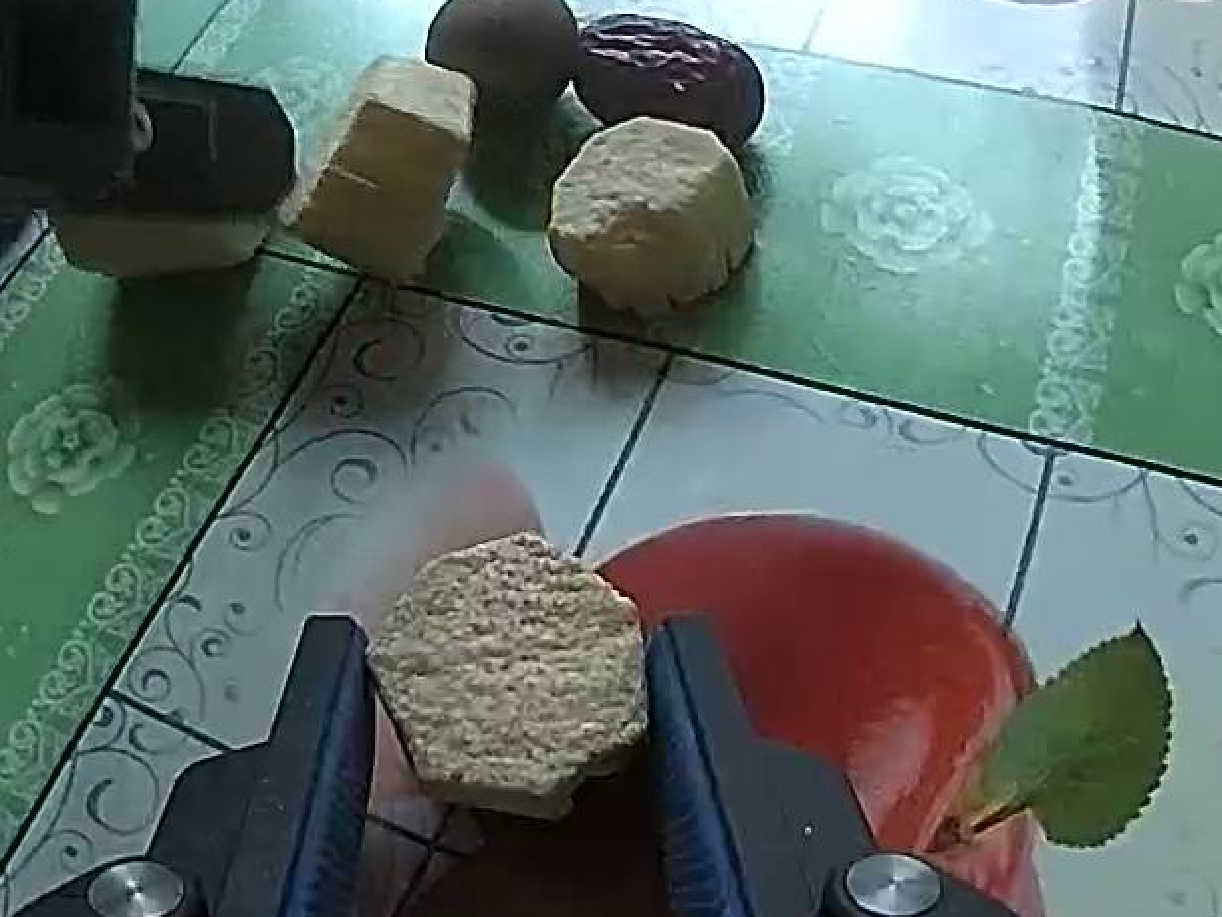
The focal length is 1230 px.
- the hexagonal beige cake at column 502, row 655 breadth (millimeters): 25
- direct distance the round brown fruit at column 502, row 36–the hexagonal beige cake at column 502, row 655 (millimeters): 95
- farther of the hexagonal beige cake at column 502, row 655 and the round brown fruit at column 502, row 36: round brown fruit
